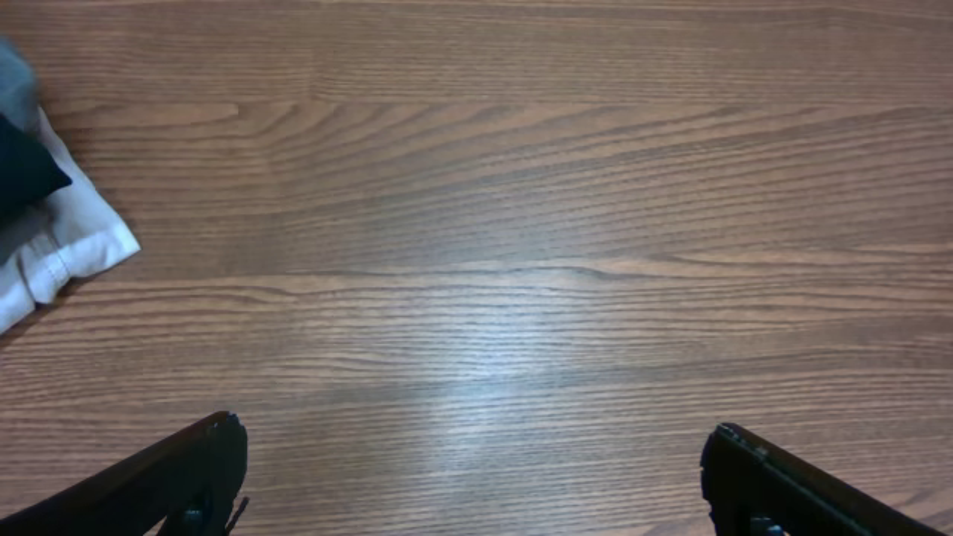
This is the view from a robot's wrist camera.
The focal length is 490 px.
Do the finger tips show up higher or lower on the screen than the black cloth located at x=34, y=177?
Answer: lower
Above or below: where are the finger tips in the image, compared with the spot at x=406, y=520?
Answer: above
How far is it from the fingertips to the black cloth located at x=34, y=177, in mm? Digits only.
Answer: 238
